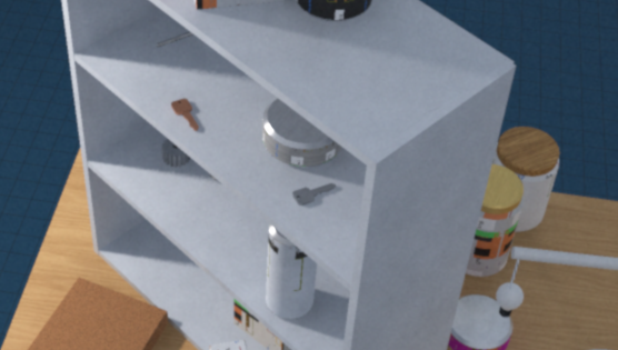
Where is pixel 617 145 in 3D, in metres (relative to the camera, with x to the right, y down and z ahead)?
(0.731, -0.071, 2.759)

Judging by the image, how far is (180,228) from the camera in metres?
1.358

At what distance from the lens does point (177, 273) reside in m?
1.532

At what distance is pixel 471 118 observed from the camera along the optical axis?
3.445 ft

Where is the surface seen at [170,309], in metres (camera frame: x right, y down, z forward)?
(-0.178, 0.173, 1.493)

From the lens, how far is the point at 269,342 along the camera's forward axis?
1445 millimetres

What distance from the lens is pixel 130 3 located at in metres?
1.316

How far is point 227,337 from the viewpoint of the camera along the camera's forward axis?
4.818ft

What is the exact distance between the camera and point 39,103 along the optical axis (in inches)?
108.27

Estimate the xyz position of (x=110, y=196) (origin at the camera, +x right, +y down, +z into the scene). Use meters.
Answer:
(-0.257, 0.027, 1.501)

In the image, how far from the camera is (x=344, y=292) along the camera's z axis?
51.47 inches

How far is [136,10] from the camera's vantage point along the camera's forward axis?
1330mm
